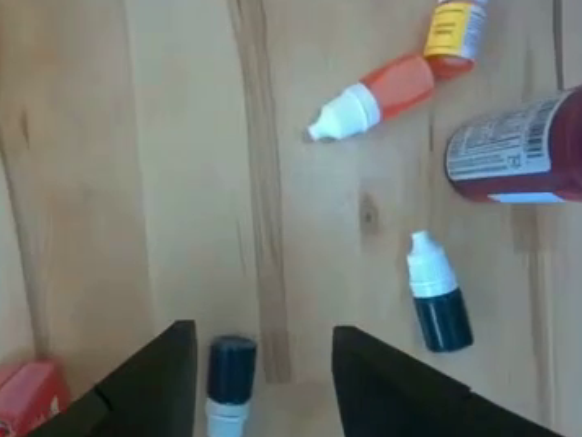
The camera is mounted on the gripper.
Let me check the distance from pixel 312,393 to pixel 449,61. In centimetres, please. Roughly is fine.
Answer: Approx. 14 cm
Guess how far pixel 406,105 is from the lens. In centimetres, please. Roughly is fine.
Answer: Approx. 21 cm
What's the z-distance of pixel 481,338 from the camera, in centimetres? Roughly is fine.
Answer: Approx. 23 cm
